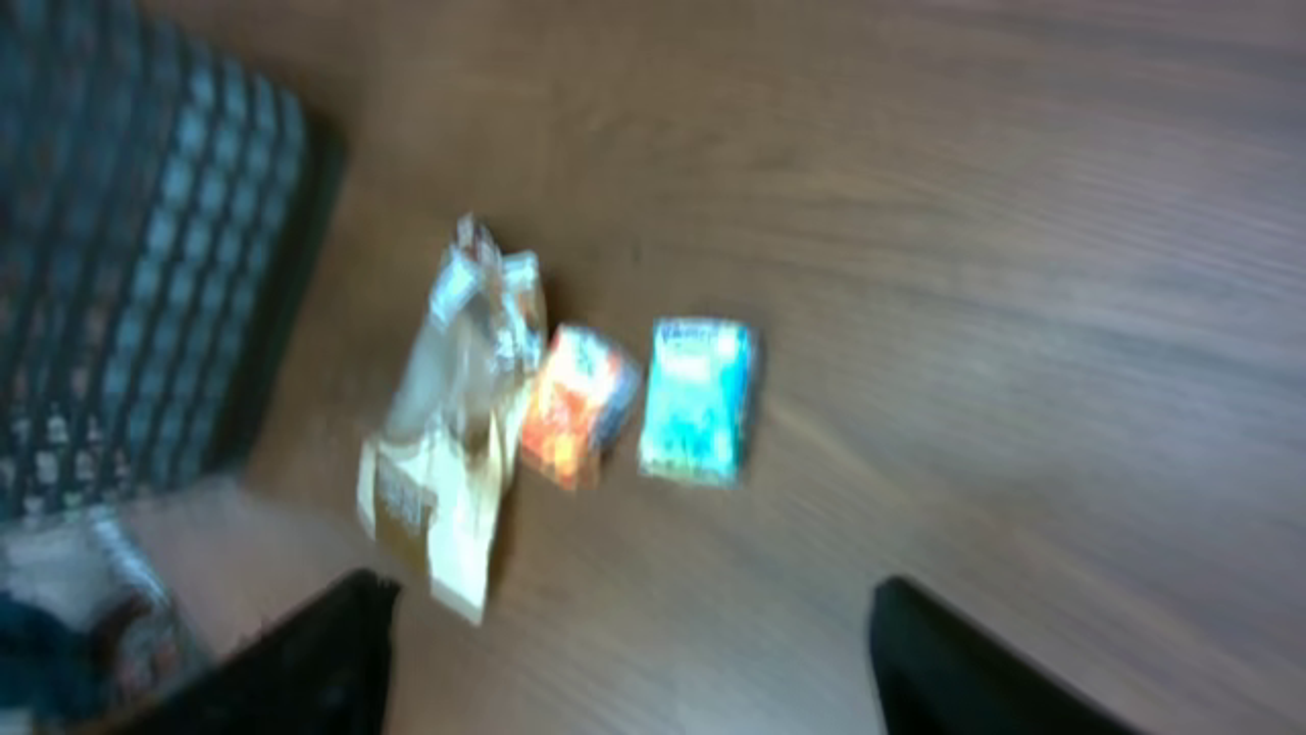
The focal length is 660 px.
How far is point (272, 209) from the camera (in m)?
0.508
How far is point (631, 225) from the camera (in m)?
0.399
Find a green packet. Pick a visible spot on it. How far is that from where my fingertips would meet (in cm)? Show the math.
Where the fingertips would meet: pixel (645, 607), depth ~ 9.5 cm
Green packet: pixel (705, 348), depth ~ 33.6 cm
Forward = object depth - fingertip depth = 33.6 - 9.5 = 24.1 cm
Right of the fingertips ~ 2.9 cm
Down from the fingertips ~ -4.3 cm
Straight-line distance = sqrt(forward**2 + right**2 + down**2) = sqrt(24.1**2 + 2.9**2 + (-4.3)**2) = 24.7 cm
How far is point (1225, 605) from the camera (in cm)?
24.8
